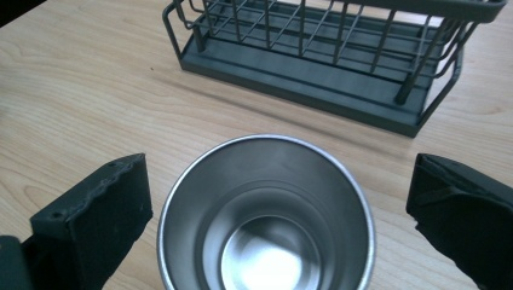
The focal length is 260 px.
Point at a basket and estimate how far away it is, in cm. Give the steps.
Location: (358, 58)
Endpoints: (182, 68), (460, 68)
Size in the image = 460 - 182 = 278 px
Physical size: about 23.6 cm
Depth = focal length * physical size / size in the image = 260 * 23.6 / 278 = 22.1 cm
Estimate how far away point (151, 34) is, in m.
0.324
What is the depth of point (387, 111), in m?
0.205
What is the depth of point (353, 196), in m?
0.103
